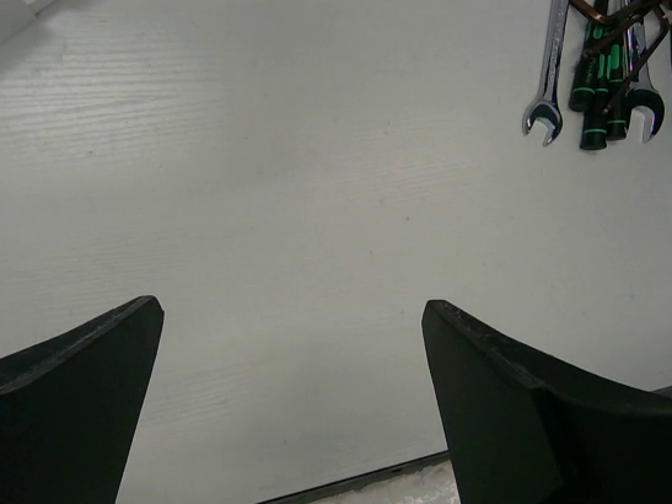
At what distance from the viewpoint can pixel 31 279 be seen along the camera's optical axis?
0.975 ft

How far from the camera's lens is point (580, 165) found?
1.365 ft

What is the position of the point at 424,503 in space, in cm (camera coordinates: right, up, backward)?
(7.1, -20.3, -38.9)

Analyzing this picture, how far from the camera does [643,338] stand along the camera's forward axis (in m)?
0.45

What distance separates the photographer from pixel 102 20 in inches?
11.85

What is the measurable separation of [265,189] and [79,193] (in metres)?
0.12

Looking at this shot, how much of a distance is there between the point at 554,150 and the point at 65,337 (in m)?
0.40

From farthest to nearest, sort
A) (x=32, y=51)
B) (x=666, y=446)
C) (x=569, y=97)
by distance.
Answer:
1. (x=569, y=97)
2. (x=32, y=51)
3. (x=666, y=446)

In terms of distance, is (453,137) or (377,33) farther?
(453,137)

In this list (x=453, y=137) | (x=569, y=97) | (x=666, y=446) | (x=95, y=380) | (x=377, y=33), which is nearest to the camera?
(x=666, y=446)

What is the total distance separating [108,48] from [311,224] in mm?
178

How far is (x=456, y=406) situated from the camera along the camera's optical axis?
0.12 m

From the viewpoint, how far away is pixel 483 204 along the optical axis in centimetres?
39.1

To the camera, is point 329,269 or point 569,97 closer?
point 329,269

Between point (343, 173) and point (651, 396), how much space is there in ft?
0.96

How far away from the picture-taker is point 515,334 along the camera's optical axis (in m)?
0.41

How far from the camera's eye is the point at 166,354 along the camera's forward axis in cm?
32.5

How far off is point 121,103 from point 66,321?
148 millimetres

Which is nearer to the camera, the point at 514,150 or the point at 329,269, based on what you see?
the point at 329,269

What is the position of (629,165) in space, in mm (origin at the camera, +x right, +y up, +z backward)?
(257, 76, -431)

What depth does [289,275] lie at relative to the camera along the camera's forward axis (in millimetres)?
348

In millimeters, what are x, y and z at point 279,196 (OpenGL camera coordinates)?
(-41, 40, -342)

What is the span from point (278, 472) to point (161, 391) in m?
0.11
